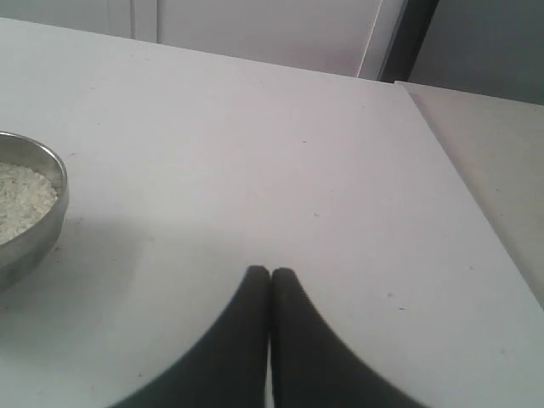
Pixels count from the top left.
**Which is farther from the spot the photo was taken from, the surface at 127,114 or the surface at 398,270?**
The surface at 127,114.

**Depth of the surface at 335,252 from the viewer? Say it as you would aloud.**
Thirty-seven centimetres.

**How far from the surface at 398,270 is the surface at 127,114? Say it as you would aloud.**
Thirty-four centimetres.

